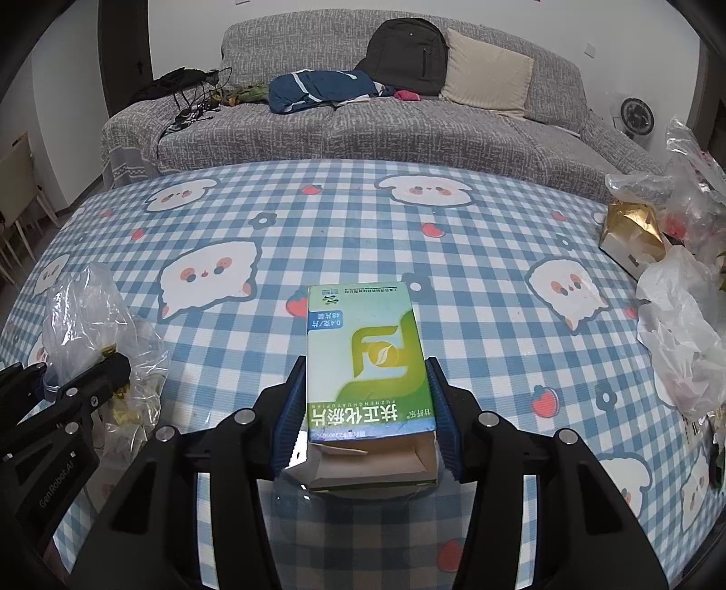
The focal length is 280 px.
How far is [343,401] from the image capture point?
3.86 inches

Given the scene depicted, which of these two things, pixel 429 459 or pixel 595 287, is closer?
pixel 429 459

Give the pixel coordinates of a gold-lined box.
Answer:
[631,232]

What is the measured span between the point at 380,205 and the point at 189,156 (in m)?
0.794

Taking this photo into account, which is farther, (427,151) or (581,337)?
(427,151)

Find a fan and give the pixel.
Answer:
(635, 115)

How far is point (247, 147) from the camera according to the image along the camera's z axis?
680mm

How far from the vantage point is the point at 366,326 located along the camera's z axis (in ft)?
0.391

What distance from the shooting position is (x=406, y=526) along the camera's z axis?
110 mm

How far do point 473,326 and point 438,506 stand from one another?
0.126 metres

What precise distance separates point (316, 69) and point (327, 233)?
46.09 inches

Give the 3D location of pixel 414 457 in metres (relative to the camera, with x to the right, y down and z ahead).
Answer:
(0.015, 0.057, 0.086)

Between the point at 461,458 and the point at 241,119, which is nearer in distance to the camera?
the point at 461,458

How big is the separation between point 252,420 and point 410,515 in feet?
0.354

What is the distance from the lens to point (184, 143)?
64.8 cm

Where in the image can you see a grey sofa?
(363,131)

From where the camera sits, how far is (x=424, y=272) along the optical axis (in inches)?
8.86

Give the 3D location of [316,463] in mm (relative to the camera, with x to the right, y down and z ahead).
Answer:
(-18, 57, 82)

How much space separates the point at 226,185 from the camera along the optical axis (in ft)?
1.013

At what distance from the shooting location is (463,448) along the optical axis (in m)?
0.064
